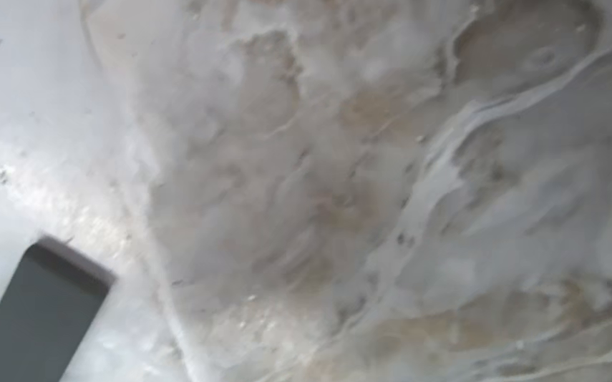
Out of point (99, 156) and point (555, 334), the one further from the camera is point (555, 334).
Taking depth into account, point (576, 149) and point (32, 160) are 14.5cm apart.
From the lens, point (377, 94) is about 13.2cm away.
From where the picture was taken, point (32, 160) is about 12.0cm away.
